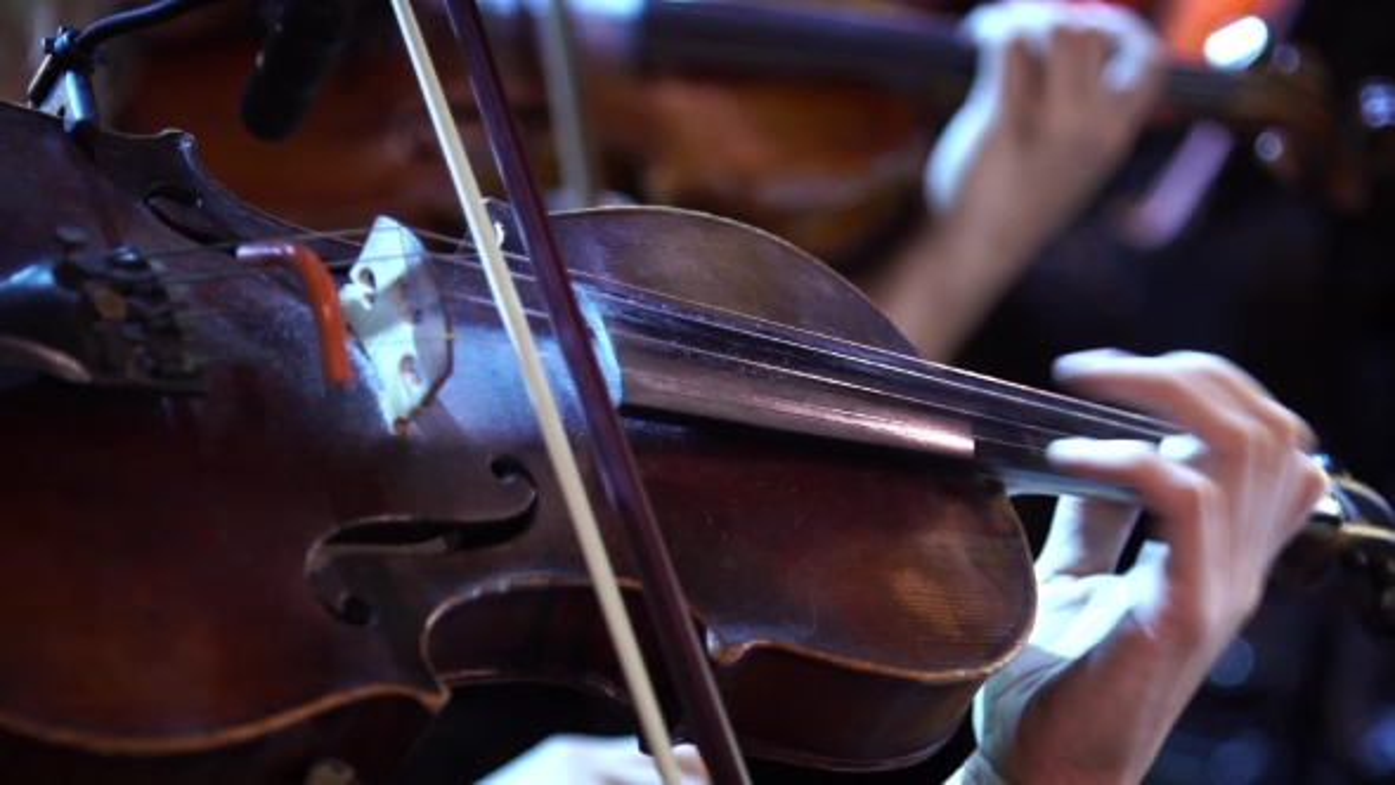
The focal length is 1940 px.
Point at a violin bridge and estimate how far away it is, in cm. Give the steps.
Position in the image: (398, 320)
Opposite edges: (381, 218), (405, 431)
Apparent size = √((405 − 381)² + (431 − 218)²) = 214 px
Actual size ≈ 4.4 cm
Depth = focal length × actual size ÷ apparent size = 1940 × 4.4 ÷ 214 = 39.9 cm
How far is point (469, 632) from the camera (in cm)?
39.1
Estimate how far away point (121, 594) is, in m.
0.350
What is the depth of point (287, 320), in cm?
40.7
